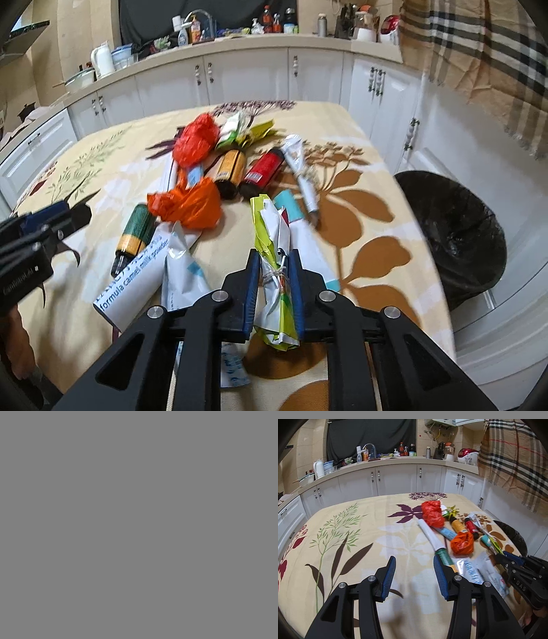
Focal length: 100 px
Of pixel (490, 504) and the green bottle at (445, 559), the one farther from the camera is pixel (490, 504).
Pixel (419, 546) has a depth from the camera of 0.206 meters.
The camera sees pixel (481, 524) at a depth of 0.268 meters.
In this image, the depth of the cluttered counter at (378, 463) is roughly 0.823 meters.
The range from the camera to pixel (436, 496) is 0.419 meters.
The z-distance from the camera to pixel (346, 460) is 1.040 meters.
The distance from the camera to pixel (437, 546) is 0.203 meters.
